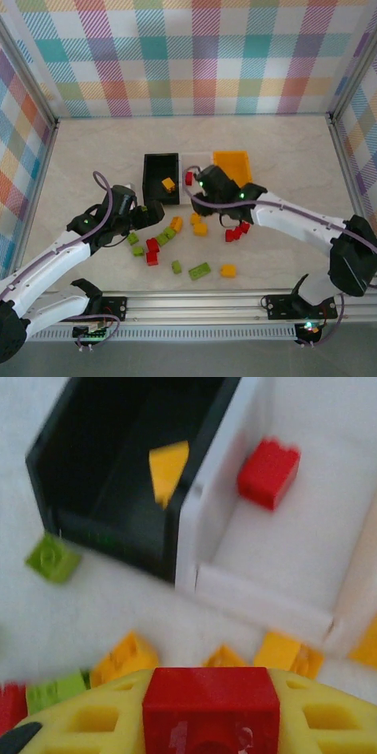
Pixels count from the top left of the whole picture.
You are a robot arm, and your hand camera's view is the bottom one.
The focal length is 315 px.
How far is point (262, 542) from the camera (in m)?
0.249
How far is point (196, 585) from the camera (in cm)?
21.6
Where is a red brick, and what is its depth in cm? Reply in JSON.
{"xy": [269, 473], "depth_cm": 22.6}
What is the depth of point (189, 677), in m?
0.074
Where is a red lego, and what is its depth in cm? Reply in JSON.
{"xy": [211, 700], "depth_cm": 6.5}
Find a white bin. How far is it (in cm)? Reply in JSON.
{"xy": [337, 497], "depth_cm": 24.6}
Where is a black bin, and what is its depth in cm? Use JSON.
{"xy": [114, 466], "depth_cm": 28.8}
